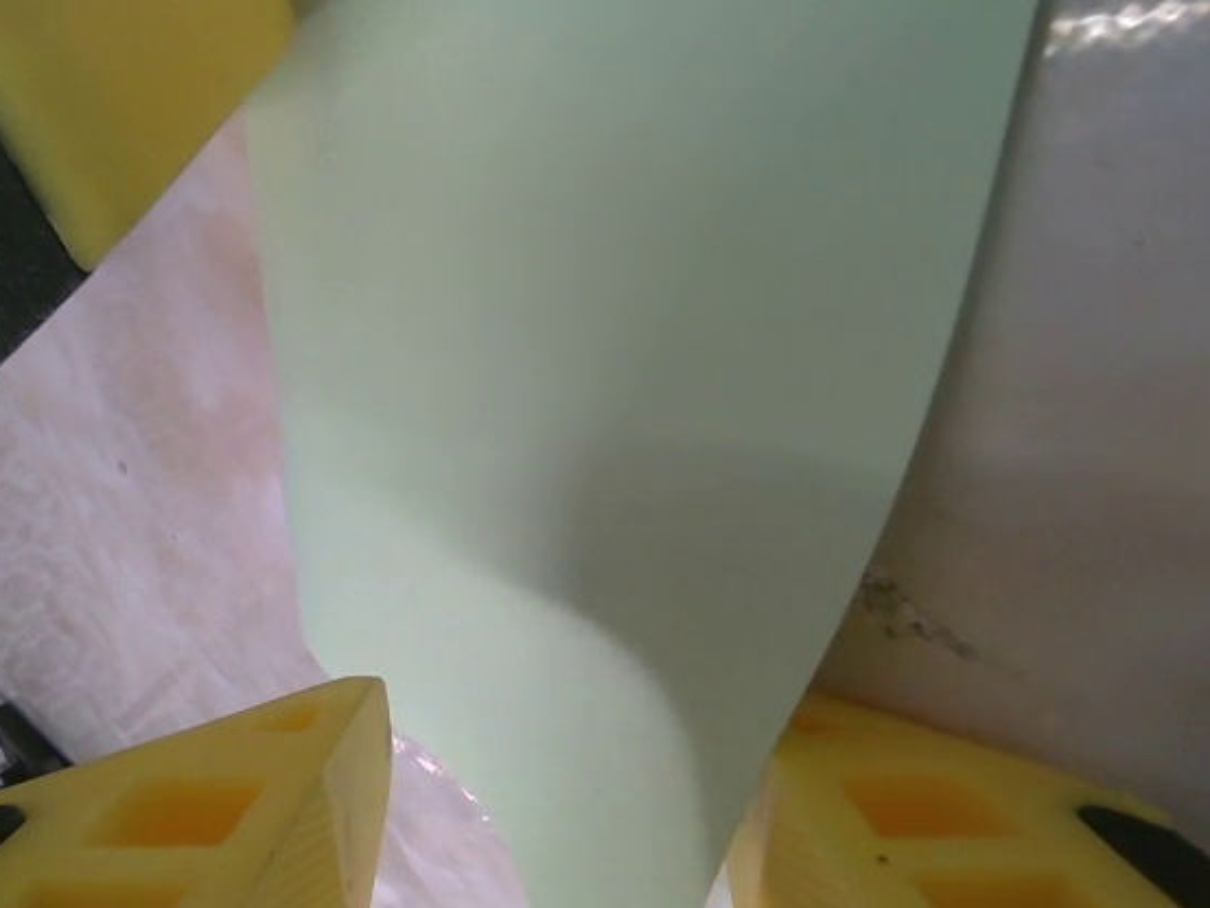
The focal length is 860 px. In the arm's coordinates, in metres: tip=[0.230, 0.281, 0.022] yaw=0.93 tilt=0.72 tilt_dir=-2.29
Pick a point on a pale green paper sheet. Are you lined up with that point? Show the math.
Pale green paper sheet: at (626, 143)
Where the gripper would land, going straight down: (619, 663)
Gap right in the image ≈ -0.001 m
Gap up in the image ≈ 0.059 m
Image right, in the arm's axes = (cos(yaw), sin(yaw)) = (cos(0.93), sin(0.93)) = (0.598, 0.802)
Image up, in the arm's axes = (-sin(yaw), cos(yaw)) = (-0.802, 0.598)
Move = gap right × image right + gap up × image up = -0.001 × (0.598, 0.802) + 0.059 × (-0.802, 0.598) = (-0.048, 0.034) m
New position = tip + move = (0.230, 0.281) + (-0.048, 0.034) = (0.182, 0.315) m
Distance to move = √((-0.048)² + 0.034²) = 0.059 m
Lined up (within 0.02 m)? 0.059 ≥ 0.02, so no
